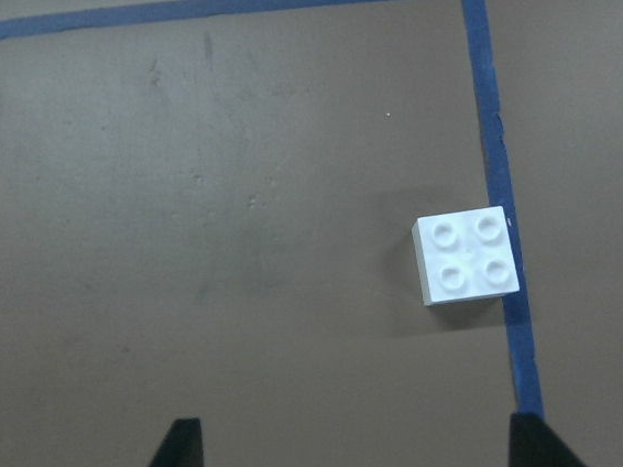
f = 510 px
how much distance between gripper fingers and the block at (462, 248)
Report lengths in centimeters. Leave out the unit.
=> 7.6
